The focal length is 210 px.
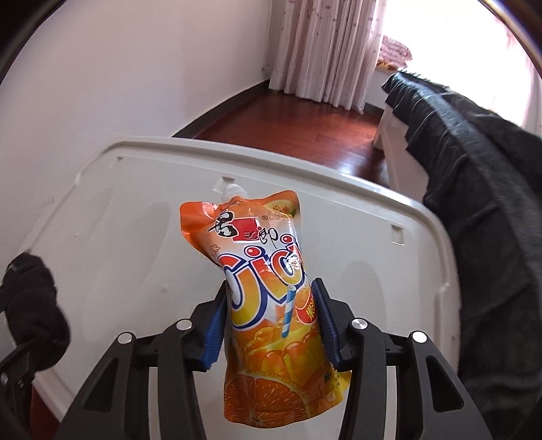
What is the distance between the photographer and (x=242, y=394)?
0.08 meters

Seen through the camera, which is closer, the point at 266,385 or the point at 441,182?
the point at 266,385

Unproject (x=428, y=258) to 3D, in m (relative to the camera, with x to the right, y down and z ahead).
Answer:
(0.203, 0.030, 0.216)

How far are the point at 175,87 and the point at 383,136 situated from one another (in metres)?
1.04

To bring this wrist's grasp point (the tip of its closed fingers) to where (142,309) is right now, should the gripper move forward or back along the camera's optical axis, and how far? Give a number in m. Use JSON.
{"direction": "forward", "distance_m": 0.032}

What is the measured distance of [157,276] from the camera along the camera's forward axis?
0.18 meters

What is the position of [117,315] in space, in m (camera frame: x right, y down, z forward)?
(-0.152, 0.079, 0.152)

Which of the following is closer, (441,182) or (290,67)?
(441,182)

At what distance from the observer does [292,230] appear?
0.400 ft

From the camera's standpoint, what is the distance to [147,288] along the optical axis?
173 mm

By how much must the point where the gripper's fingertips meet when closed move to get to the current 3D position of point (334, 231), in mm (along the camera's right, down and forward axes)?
(68, -41, 99)

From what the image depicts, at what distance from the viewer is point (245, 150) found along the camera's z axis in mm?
293

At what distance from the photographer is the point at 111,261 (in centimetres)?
18.3

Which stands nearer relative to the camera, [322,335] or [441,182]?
[322,335]

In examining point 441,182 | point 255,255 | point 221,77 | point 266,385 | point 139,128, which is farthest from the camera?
point 221,77

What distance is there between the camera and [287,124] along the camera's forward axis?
1.14 metres

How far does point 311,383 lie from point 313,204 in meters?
0.20

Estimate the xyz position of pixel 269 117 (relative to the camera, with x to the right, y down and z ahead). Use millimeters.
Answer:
(-20, -751, 1184)

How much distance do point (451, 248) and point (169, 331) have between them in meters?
0.34

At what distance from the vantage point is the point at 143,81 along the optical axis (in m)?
0.48

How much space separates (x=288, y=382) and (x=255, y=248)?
6.7 centimetres

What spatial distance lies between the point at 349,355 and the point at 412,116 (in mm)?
688

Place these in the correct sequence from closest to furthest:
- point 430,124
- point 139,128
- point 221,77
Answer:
point 430,124
point 139,128
point 221,77

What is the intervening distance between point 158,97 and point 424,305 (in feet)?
3.22

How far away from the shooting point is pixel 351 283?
194mm

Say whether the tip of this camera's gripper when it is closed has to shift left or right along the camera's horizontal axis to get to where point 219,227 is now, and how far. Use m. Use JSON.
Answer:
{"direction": "left", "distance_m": 0.030}

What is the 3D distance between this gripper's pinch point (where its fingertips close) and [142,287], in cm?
13.9
